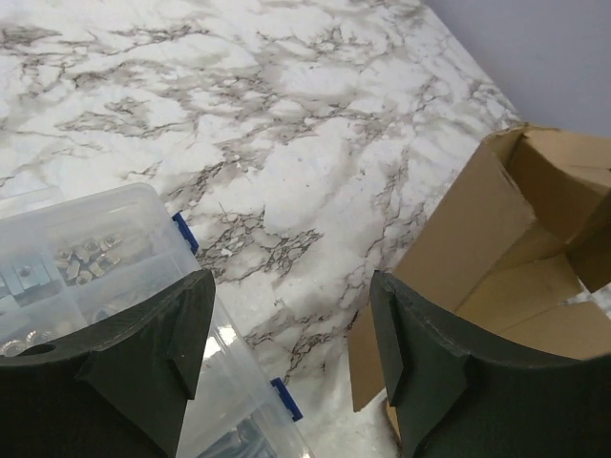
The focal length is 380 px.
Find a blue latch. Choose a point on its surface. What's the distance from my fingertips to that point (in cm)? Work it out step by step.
Where the fingertips would meet: pixel (291, 281), depth: about 14.9 cm
Blue latch: pixel (287, 400), depth: about 21.7 cm
Ahead = object depth - fingertip depth = 21.7 - 14.9 = 6.8 cm
Right of the fingertips: about -0.5 cm
Down from the fingertips: about 7.8 cm
Distance = sqrt(ahead^2 + right^2 + down^2) = sqrt(6.8^2 + (-0.5)^2 + 7.8^2) = 10.4 cm
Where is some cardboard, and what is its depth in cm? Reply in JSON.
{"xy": [493, 233], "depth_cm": 17.3}
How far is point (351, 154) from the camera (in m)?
0.41
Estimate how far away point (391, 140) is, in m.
0.45
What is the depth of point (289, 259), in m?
0.31
